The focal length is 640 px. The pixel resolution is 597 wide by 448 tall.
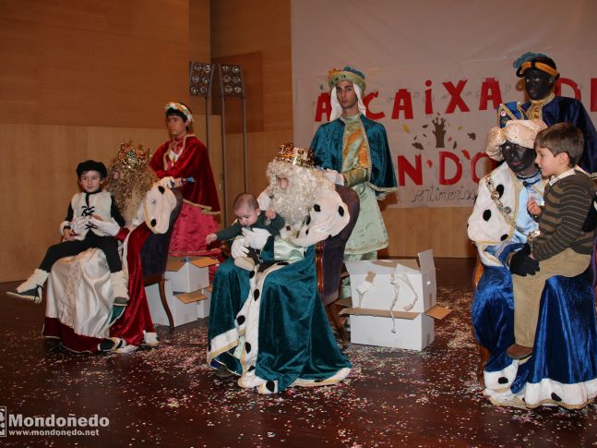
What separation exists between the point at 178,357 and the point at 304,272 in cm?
113

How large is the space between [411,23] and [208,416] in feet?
20.3

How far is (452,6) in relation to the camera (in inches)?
304

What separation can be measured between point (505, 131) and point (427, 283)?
134cm

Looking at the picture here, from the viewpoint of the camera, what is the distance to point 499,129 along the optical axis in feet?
10.7

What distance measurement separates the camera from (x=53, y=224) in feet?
25.2

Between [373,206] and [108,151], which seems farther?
[108,151]

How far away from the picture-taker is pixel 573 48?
23.4 ft

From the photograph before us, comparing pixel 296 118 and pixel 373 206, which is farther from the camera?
pixel 296 118

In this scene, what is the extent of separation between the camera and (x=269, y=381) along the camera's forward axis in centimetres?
347

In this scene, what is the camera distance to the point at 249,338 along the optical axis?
361 cm

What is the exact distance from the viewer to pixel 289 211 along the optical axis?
12.4 ft

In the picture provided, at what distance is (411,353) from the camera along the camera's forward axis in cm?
413

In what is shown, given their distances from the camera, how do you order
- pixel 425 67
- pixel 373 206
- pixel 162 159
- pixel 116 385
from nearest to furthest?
pixel 116 385, pixel 373 206, pixel 162 159, pixel 425 67

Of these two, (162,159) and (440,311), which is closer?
(440,311)

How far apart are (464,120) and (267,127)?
282 centimetres

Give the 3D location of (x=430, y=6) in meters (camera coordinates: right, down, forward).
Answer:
(1.60, -2.64, 7.84)

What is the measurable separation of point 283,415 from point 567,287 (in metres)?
1.45

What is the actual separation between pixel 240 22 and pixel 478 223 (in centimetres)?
678

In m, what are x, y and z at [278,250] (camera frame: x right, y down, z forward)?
(-0.12, 0.16, 3.81)

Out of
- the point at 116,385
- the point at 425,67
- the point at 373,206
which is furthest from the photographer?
the point at 425,67

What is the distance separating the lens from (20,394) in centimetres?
350

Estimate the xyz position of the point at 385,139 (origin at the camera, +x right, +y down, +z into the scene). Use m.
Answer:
(0.64, -0.62, 4.73)
